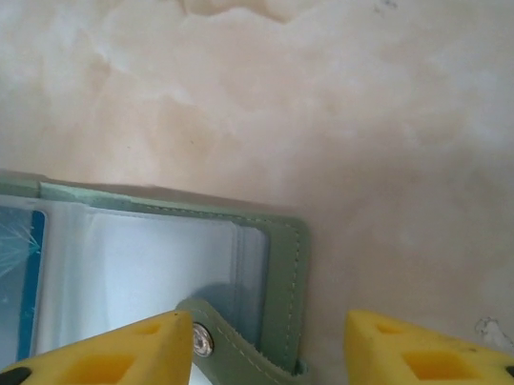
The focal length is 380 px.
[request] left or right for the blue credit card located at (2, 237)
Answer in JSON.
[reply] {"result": "left"}
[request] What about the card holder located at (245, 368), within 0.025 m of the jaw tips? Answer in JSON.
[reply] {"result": true}
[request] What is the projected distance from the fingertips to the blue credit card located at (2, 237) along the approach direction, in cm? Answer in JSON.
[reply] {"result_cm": 4.3}
